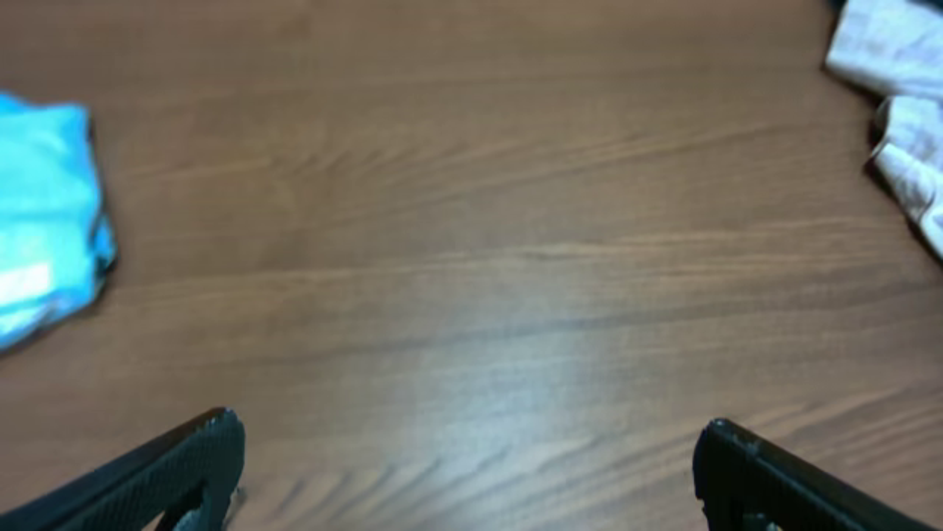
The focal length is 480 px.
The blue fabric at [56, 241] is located 0.391 m from the end effector's fingertips.
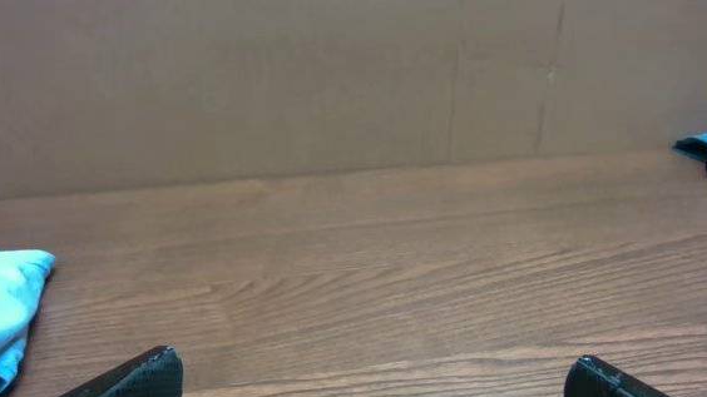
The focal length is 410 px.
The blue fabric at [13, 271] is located 0.416 m from the end effector's fingertips.
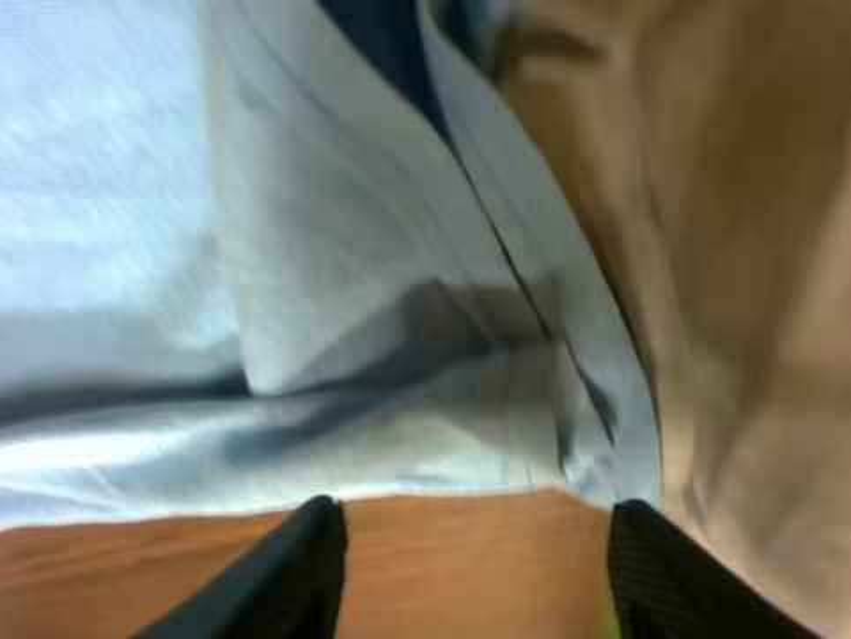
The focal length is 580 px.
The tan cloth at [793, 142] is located 0.075 m from the end effector's fingertips.
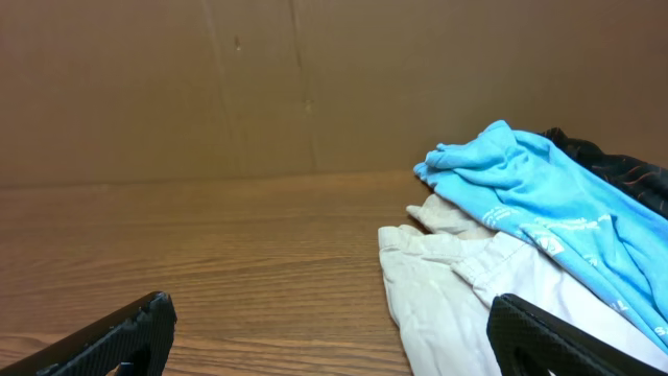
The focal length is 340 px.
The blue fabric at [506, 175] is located 0.390 m from the end effector's fingertips.
